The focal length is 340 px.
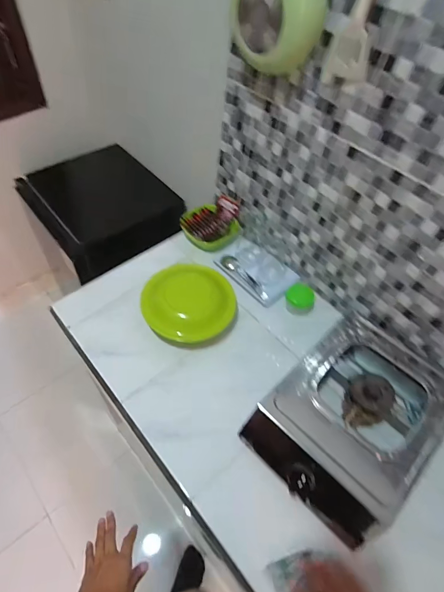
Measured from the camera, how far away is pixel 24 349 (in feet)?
5.979

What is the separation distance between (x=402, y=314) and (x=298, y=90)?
0.523 m

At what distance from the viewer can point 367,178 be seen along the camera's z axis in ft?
2.333

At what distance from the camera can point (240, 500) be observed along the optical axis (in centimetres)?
68.4

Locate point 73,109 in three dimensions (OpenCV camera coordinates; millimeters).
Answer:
(-614, -762, 1396)

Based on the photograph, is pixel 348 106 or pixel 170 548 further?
pixel 170 548

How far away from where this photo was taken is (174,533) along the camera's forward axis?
1282 mm

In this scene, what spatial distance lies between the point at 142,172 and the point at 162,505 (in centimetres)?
141.9

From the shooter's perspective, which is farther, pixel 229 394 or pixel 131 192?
pixel 131 192

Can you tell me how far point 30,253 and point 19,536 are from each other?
124.1cm

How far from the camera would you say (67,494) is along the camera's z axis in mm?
1333

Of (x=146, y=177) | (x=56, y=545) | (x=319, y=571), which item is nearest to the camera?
(x=319, y=571)

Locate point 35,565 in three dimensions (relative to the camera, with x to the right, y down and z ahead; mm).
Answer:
(-688, 992, 1184)

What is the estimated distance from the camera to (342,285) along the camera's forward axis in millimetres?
898

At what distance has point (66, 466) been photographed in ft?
4.586

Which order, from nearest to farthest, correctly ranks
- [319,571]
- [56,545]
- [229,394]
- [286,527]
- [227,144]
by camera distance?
1. [319,571]
2. [286,527]
3. [229,394]
4. [227,144]
5. [56,545]

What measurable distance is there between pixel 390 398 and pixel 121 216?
4.585 feet

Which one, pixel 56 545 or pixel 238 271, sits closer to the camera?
pixel 238 271

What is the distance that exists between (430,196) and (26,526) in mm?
1674

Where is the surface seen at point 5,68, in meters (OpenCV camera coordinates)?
(-0.777, -0.809, 1.200)

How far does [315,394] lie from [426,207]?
39.6cm

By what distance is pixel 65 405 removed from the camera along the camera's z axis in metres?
1.509

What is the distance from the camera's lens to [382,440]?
2.304ft
